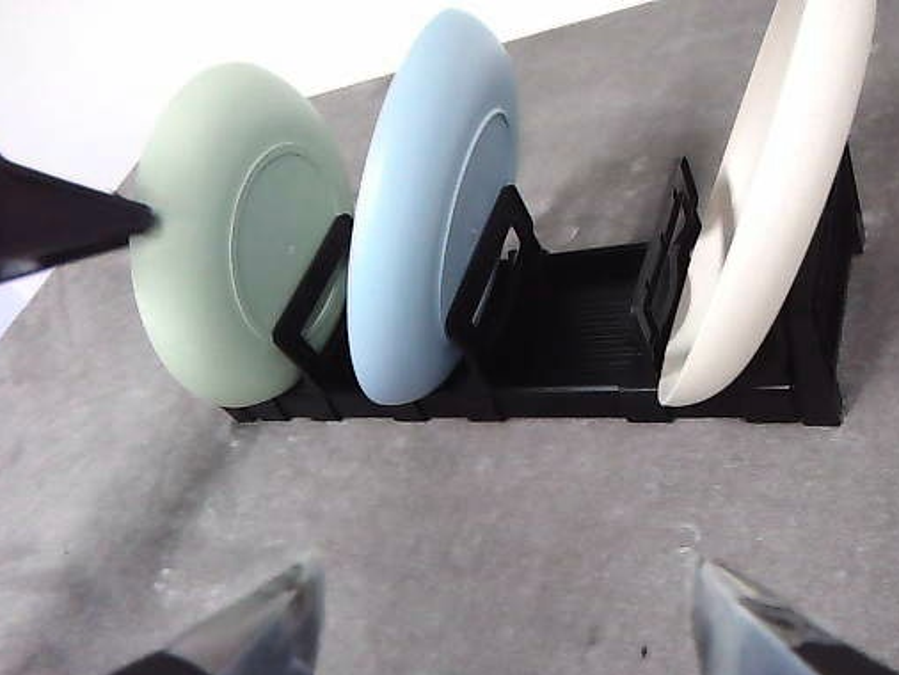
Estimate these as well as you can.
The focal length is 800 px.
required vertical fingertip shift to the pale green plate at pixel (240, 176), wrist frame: up: 1.6 inches
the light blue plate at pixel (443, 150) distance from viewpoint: 13.2 inches
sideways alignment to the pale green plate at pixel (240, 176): left: 5.5 inches
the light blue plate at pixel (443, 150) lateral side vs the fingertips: left
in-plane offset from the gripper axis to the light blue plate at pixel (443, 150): left: 1.1 inches; up: 2.3 inches
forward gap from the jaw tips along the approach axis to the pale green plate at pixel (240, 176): 12.7 inches
